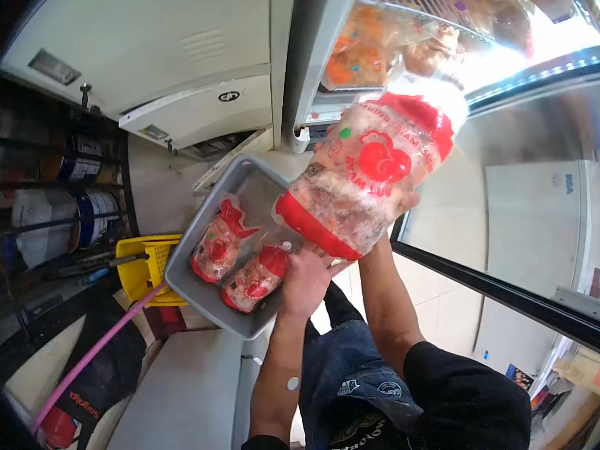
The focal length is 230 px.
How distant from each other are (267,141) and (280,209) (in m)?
0.615

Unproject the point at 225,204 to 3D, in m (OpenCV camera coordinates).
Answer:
(-0.211, -0.056, 0.631)

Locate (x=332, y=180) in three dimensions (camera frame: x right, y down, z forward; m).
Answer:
(0.032, -0.045, 0.228)

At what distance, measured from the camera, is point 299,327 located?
0.312 metres

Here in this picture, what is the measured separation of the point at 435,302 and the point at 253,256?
45.76 inches

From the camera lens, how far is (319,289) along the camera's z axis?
33.9 centimetres

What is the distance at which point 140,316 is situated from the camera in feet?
2.744

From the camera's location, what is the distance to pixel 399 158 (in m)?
0.224

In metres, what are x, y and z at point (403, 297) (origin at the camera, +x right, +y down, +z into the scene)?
(0.164, 0.116, 0.331)

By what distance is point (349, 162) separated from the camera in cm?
23.1

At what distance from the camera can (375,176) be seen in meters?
0.224

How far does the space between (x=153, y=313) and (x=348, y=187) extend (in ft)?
4.028

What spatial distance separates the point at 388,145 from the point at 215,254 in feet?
1.832

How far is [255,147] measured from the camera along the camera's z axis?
75.3 centimetres

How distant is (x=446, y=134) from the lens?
0.801 ft

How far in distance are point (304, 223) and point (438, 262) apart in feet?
1.546

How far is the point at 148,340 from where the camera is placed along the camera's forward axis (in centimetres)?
78.8
